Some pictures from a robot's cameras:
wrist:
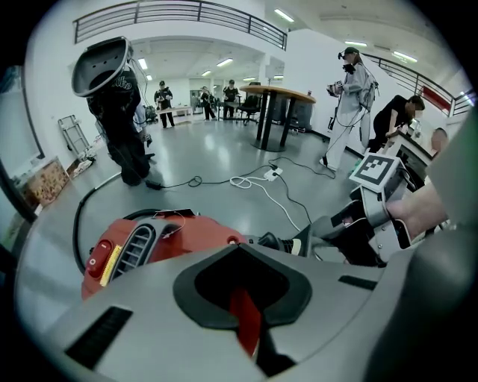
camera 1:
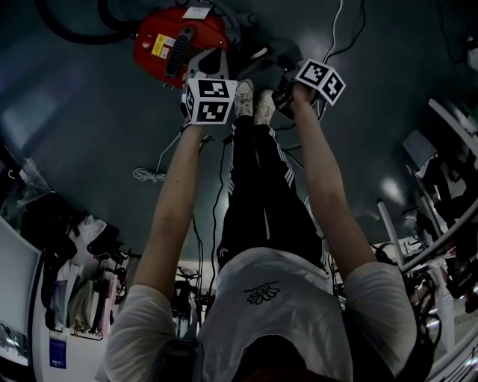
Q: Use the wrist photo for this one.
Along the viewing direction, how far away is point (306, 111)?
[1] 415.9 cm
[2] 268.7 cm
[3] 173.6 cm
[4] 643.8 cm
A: 2
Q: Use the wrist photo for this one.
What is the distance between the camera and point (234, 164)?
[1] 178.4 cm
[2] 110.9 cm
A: 2
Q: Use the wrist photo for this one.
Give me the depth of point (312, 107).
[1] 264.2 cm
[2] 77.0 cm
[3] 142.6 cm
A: 1
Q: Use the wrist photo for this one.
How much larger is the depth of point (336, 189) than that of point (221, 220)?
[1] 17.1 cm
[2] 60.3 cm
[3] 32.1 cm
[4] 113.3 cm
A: 3
